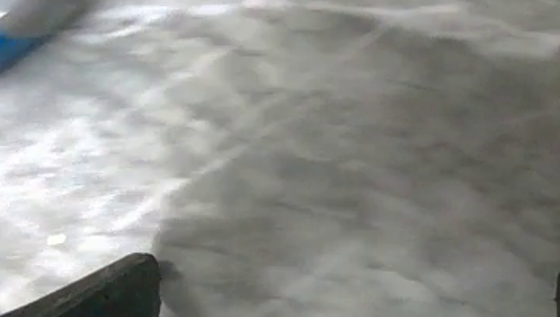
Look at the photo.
- the spot at <352, 314> observed depth (cm): 15.5
- dist the spot at <228, 74> to the spot at <116, 223> (cm): 4.2
- the spot at <491, 98> → the spot at <363, 44> length (cm): 3.0
- the spot at <228, 74> observed depth (cm): 14.8
- camera range to the spot at <116, 223> (cm): 15.8
- the spot at <363, 44> z-depth (cm): 14.3
- the spot at <134, 258> camera depth (cm): 14.7
- the spot at <134, 258> ↔ the spot at <352, 314> distance (cm): 5.0
